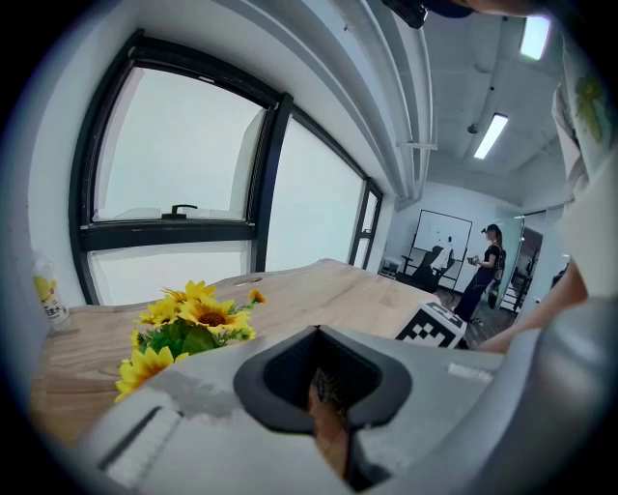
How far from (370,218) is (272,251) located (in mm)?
2067

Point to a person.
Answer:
[484, 276]

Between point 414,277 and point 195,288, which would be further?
point 414,277

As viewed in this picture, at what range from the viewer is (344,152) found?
4.318 ft

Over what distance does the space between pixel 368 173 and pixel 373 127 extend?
0.751 metres

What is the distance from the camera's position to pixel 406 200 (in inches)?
115.87

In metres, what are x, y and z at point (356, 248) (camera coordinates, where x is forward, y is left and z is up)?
(2.169, -0.693, 0.004)

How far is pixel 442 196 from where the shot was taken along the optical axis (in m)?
2.437

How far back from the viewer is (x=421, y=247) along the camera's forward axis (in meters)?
2.652

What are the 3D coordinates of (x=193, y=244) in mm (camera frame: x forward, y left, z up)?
(614, 591, 26)

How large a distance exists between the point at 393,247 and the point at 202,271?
3547 mm

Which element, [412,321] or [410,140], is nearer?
[412,321]

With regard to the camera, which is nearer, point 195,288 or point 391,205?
point 195,288

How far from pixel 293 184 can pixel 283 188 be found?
0.096 meters

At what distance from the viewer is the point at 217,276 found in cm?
76.6

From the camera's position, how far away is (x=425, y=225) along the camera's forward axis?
2600 mm

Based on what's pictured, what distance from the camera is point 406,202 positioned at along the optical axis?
2.951 m

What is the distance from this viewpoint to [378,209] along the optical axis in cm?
259.9
